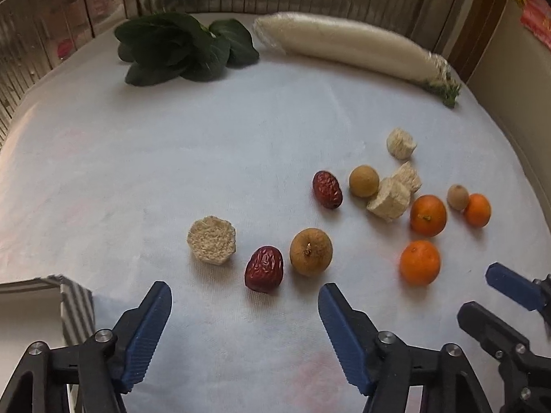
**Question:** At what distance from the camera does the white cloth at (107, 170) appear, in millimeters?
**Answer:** The white cloth at (107, 170) sits about 181 millimeters away.

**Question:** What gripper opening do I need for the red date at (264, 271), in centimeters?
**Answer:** It measures about 2.1 centimeters.

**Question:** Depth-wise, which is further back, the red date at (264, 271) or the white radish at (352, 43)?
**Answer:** The white radish lies farther out.

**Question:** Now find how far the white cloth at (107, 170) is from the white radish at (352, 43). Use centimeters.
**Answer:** About 31.8 centimeters.

